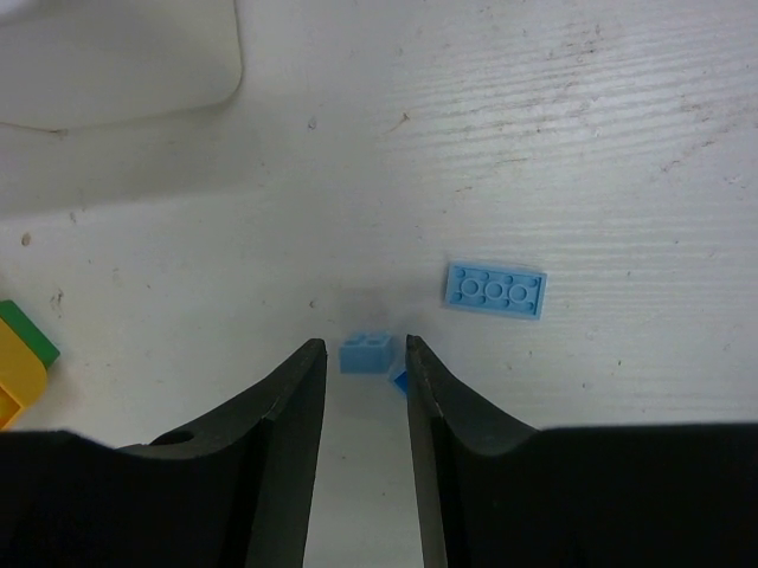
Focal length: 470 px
Prompt: Which would be the incorrect pick if the instruction was 'take the one on the left in this view', the flat pale blue lego near 496,290 or the small pale blue lego near 370,355?
Response: The flat pale blue lego.

Prompt: A person stands across from the camera looking straight at it. To that person, is the flat pale blue lego near 496,290 on the right or left side of the small pale blue lego near 370,355?
Response: Left.

